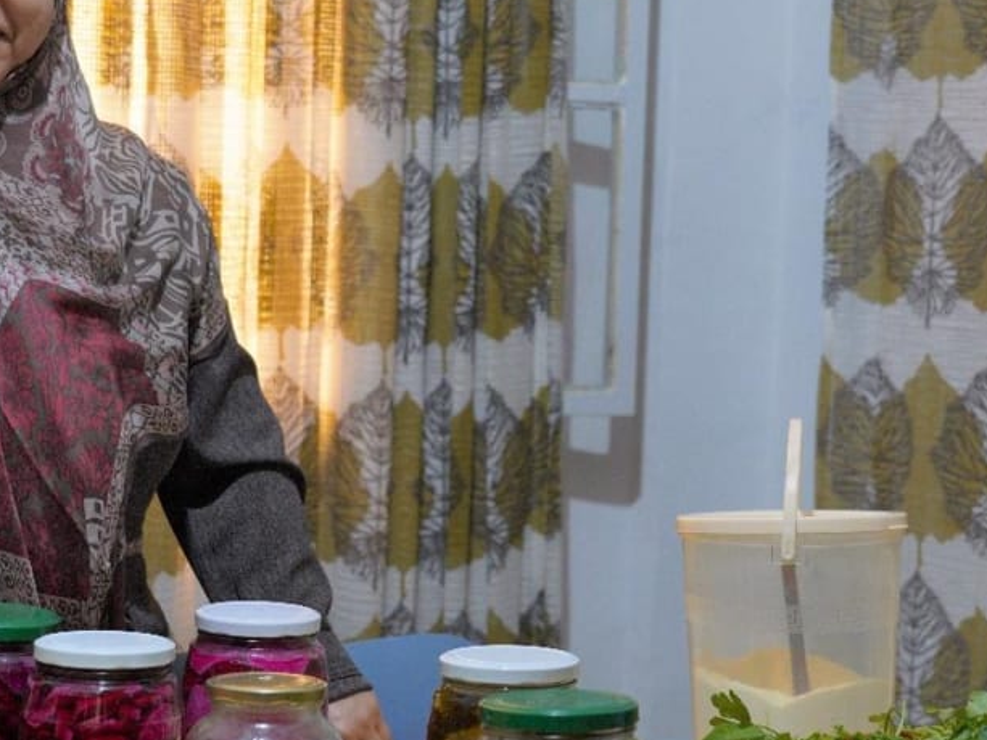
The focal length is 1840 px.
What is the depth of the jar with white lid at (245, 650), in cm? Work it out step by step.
Edges: (183, 668), (326, 667)
Real size ≈ 9.4 cm
Apparent size = √((326 − 183)² + (668 − 667)²) = 143 px
Depth = focal length × real size ÷ apparent size = 1840 × 9.4 ÷ 143 = 121.0 cm
